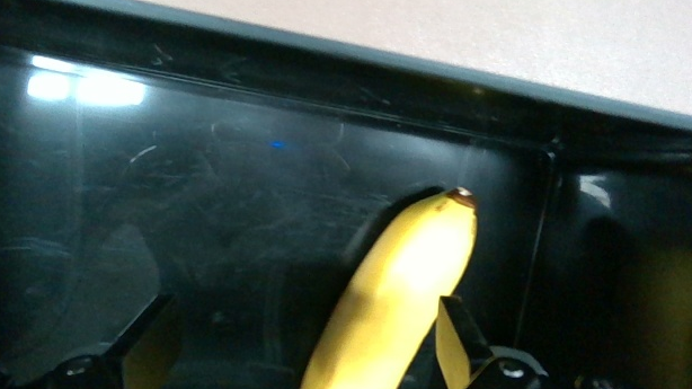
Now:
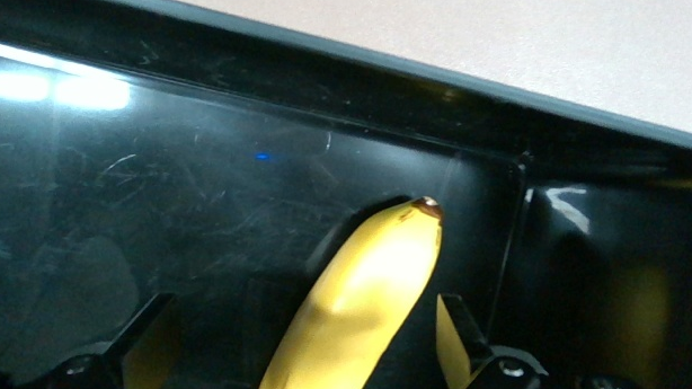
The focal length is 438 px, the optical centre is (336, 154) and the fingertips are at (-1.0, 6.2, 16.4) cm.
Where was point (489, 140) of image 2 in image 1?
[518, 130]
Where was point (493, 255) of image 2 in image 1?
[524, 241]
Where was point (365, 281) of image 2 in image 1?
[405, 270]
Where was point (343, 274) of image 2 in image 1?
[384, 263]
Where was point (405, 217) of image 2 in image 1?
[441, 207]
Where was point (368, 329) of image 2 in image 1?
[409, 316]
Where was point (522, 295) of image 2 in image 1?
[555, 279]
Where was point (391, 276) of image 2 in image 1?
[429, 265]
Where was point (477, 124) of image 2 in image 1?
[506, 117]
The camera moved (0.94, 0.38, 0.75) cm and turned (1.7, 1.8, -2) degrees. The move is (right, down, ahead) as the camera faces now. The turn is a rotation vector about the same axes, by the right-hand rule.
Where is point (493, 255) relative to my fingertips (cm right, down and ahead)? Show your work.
In image 1: (524, 241)
Lens distortion: small
Corrected for the turn = (524, 241) rotated by (-1.7, -1.8, 2) degrees = (506, 260)
Parallax in x = 506 - 493 = 13 px
Pixels from centre = 506 - 336 = 170 px
Depth = (focal length * move right - pixels from centre * move ahead) / parallax = (438 * 0.94 - 170 * 0.75) / 13 = (411.72 - 127.5) / 13 = 284.22 / 13 = 21.9 cm
Right of the camera = (x - centre x) * depth / focal length = (493 - 336) * 21.9 / 438 = 7.8 cm
Down from the camera = (y - centre y) * depth / focal length = (255 - 154) * 21.9 / 438 = 5.0 cm
Offset = (right, down, depth) - fingertips = (7.8, 5.0, 21.9) - (-1.0, 6.2, 16.4) = (8.8, -1.2, 5.5) cm
Would the fingertips close on that exact spot? no
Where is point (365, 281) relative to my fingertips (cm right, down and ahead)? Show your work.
In image 1: (405, 270)
Lens distortion: small
Corrected for the turn = (405, 270) rotated by (-1.7, -1.8, 2) degrees = (387, 286)
Parallax in x = 387 - 365 = 22 px
Pixels from centre = 387 - 336 = 51 px
Depth = (focal length * move right - pixels from centre * move ahead) / parallax = (438 * 0.94 - 51 * 0.75) / 22 = (411.72 - 38.25) / 22 = 373.47 / 22 = 17.0 cm
Right of the camera = (x - centre x) * depth / focal length = (365 - 336) * 17.0 / 438 = 1.1 cm
Down from the camera = (y - centre y) * depth / focal length = (281 - 154) * 17.0 / 438 = 4.9 cm
Offset = (right, down, depth) - fingertips = (1.1, 4.9, 17.0) - (-1.0, 6.2, 16.4) = (2.1, -1.3, 0.6) cm
Would the fingertips close on that exact spot? maybe
